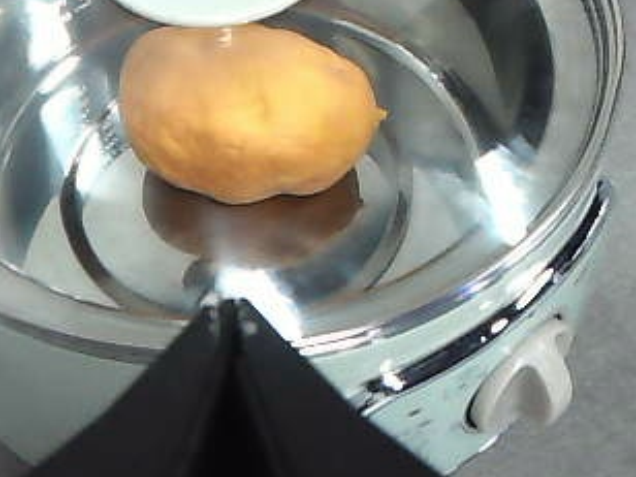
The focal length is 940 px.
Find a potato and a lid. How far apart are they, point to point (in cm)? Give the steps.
Potato: at (246, 114), depth ≈ 31.6 cm
Lid: at (422, 38), depth ≈ 36.8 cm
Offset across the image ≈ 7.6 cm
Depth offset = 36.8 - 31.6 = 5.2 cm
Straight-line distance = √(offset across the image² + depth offset²) = √(7.6² + 5.2²) = 9.2 cm
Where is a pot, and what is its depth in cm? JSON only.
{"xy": [50, 391], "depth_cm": 25.4}
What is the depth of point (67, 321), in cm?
23.0
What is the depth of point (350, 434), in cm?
9.0
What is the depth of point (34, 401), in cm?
26.5
